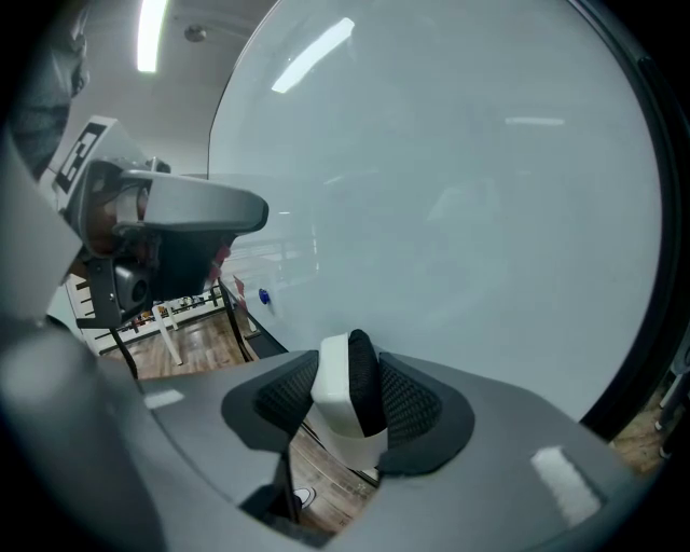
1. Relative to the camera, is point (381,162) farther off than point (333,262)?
No
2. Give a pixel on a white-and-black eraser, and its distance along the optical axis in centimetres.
(342,388), 8.9 cm
